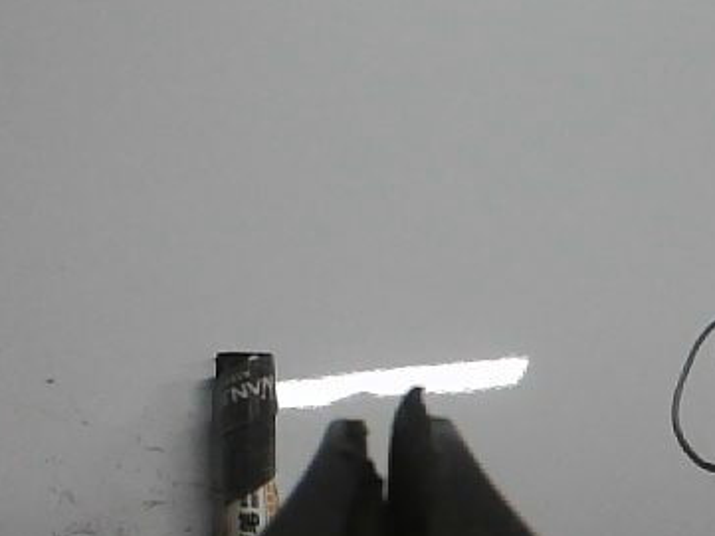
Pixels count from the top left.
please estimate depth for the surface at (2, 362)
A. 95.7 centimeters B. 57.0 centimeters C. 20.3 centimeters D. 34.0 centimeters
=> D. 34.0 centimeters
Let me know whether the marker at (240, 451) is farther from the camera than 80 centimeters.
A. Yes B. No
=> B. No
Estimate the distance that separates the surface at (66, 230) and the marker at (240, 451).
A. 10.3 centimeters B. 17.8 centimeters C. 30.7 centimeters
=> A. 10.3 centimeters
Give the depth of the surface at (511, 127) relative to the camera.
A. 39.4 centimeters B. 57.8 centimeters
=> A. 39.4 centimeters
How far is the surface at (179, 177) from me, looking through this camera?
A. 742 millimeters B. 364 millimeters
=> B. 364 millimeters
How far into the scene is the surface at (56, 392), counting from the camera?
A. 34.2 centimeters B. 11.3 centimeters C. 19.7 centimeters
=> A. 34.2 centimeters
